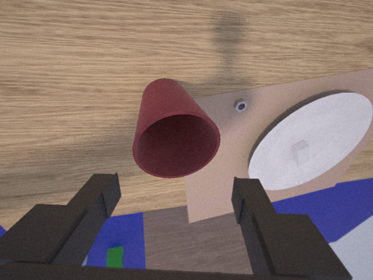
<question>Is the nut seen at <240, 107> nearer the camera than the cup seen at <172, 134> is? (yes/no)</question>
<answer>No.</answer>
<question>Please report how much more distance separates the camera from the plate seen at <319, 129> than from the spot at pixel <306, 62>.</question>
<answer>It's 8.9 centimeters deeper.</answer>
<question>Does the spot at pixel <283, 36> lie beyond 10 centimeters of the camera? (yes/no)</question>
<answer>Yes.</answer>
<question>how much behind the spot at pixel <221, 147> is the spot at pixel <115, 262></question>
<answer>About 189.6 centimeters.</answer>
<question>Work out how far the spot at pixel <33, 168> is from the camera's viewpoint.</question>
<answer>Roughly 26.2 centimeters from the viewpoint.</answer>
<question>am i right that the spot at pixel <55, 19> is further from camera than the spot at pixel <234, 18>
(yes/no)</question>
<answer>No.</answer>
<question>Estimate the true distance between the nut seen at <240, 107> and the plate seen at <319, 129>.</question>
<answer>Just about 18.0 centimeters.</answer>
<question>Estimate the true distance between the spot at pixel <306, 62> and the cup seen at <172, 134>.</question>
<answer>~20.4 centimeters</answer>
